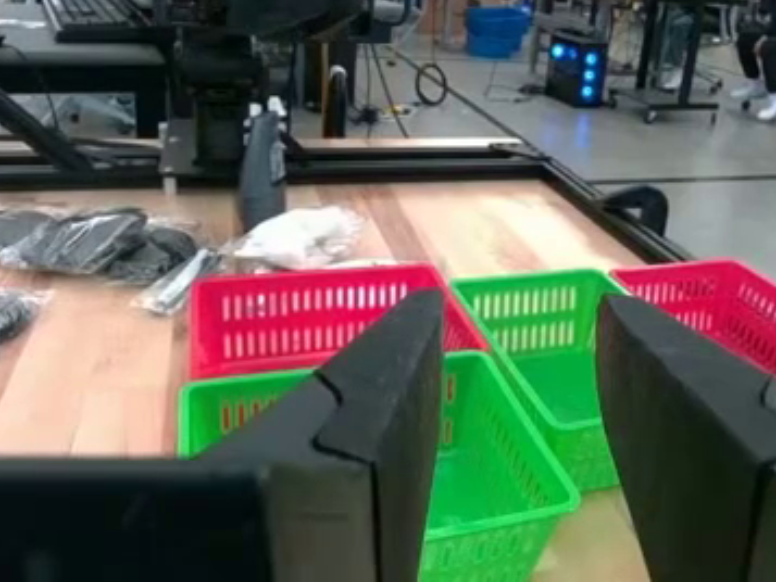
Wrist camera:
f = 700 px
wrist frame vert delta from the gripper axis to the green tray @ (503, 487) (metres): down: 0.199
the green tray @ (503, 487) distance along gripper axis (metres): 0.174
